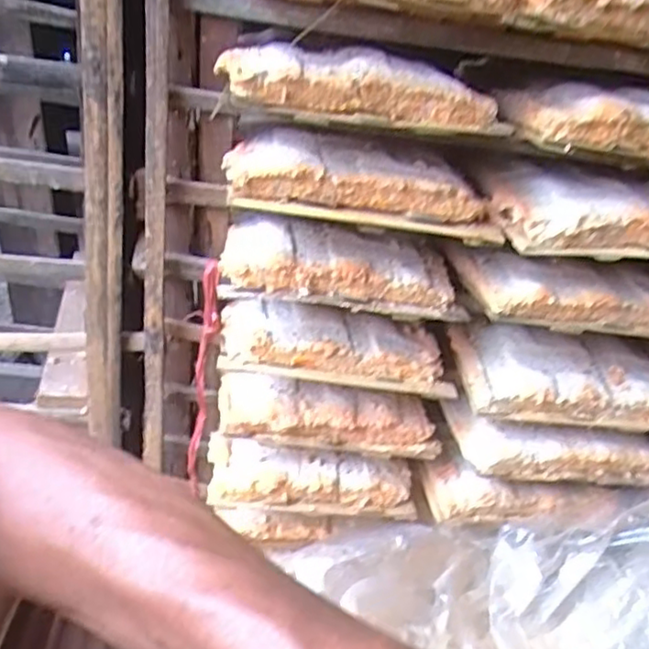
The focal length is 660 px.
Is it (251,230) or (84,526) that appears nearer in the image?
(84,526)

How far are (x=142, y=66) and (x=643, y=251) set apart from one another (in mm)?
466

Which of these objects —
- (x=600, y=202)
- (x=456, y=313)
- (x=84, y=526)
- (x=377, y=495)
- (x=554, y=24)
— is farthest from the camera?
(x=377, y=495)

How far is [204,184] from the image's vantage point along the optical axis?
639mm

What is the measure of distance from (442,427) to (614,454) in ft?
0.598

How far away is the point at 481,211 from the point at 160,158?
0.968ft

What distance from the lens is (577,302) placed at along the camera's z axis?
0.596m

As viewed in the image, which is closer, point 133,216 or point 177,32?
point 177,32

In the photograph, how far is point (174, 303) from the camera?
2.396ft

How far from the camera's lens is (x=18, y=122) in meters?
0.983

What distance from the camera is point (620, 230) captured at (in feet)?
1.803

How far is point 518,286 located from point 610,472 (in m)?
0.236

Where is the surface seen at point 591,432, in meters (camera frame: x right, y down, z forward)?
(0.279, 0.113, 0.690)

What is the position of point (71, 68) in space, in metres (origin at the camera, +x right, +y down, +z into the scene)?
(-0.224, -0.226, 0.582)

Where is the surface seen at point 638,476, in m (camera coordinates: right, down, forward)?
(0.327, 0.158, 0.688)

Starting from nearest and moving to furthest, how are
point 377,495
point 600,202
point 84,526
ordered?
point 84,526 → point 600,202 → point 377,495

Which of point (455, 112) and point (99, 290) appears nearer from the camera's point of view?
point (455, 112)

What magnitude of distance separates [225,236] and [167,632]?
0.488 meters

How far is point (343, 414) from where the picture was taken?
67.4 centimetres

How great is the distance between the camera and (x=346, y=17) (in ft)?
1.695

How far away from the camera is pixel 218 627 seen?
0.657 ft

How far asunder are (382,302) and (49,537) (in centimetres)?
40.3

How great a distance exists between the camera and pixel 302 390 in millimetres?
689
